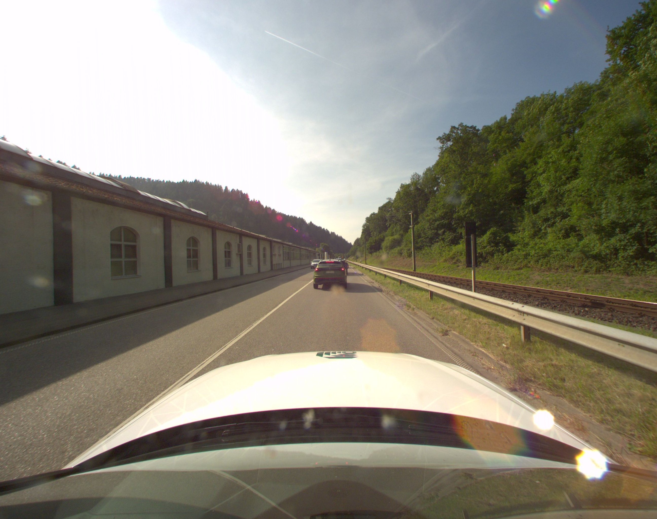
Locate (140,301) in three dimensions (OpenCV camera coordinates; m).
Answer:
(-7.06, 1.56, 9.02)

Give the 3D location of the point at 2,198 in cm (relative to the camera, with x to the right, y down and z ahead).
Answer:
(-917, -164, 682)

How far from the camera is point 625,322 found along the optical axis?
5545mm

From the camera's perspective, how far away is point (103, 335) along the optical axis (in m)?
5.11

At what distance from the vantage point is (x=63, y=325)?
5.54 meters

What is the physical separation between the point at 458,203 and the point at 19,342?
42814 mm

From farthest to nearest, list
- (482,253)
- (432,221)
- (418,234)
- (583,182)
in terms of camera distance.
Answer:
(418,234)
(432,221)
(482,253)
(583,182)

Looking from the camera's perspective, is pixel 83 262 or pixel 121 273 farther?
pixel 121 273

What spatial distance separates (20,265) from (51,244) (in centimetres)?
99

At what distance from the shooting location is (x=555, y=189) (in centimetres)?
2546

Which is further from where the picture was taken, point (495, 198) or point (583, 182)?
point (495, 198)

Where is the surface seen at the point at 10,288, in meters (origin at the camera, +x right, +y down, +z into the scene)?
(-9.11, 0.83, 6.94)

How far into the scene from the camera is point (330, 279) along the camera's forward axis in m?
11.5

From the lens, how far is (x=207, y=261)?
17330 millimetres

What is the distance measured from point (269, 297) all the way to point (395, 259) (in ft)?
169

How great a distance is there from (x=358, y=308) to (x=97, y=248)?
10232 millimetres

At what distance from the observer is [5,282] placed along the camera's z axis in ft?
22.5

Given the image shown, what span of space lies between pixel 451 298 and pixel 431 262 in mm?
35057

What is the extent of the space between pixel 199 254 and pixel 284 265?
79.3ft

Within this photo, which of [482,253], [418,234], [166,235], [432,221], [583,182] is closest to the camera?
[166,235]

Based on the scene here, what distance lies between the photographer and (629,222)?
43.8 ft

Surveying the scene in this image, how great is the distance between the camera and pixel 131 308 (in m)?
7.61
